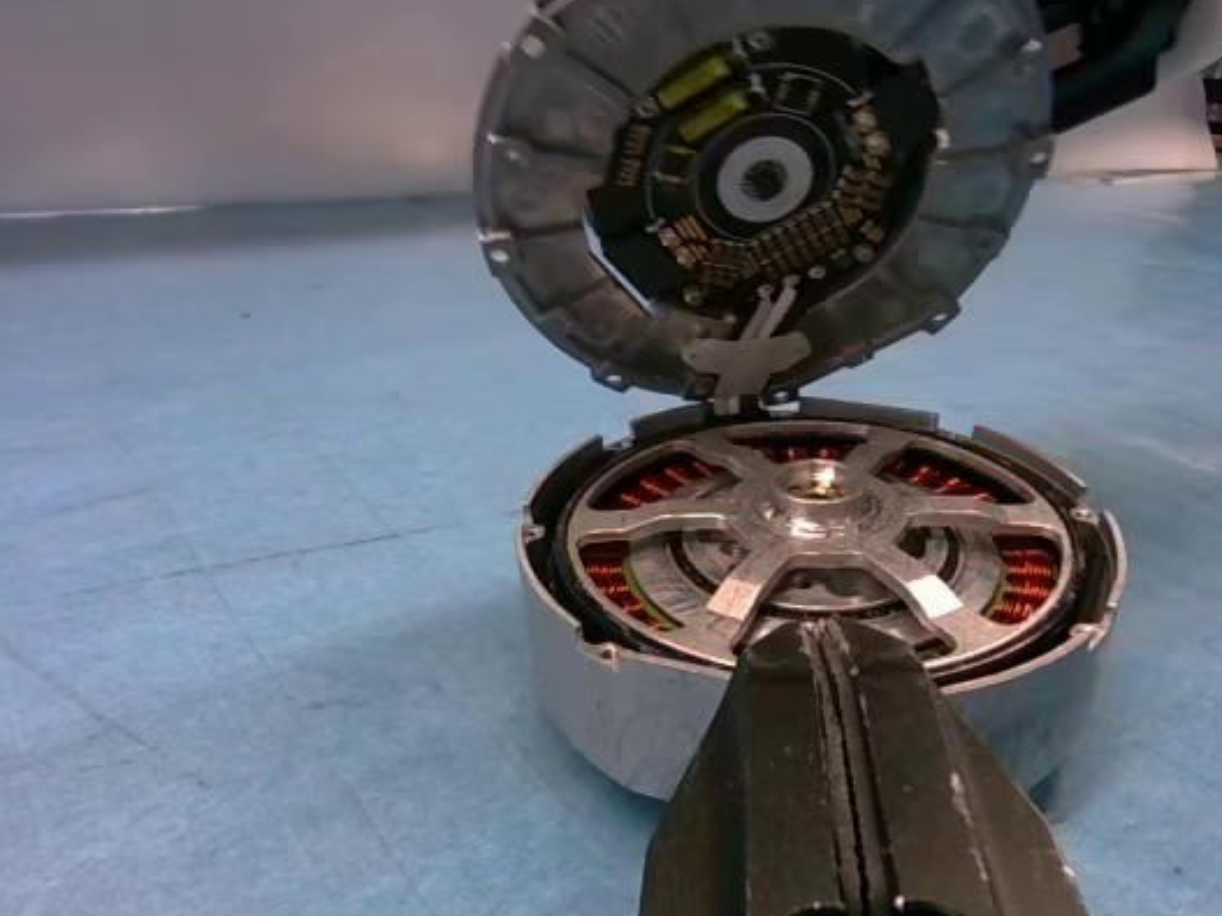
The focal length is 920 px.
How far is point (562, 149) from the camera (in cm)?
12.0
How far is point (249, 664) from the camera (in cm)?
15.3
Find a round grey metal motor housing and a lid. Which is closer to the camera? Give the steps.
Round grey metal motor housing: at (627, 696), depth ≈ 11.0 cm
Lid: at (750, 175), depth ≈ 13.0 cm
Depths: 11.0 < 13.0
Closer: round grey metal motor housing
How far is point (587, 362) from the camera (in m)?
0.150
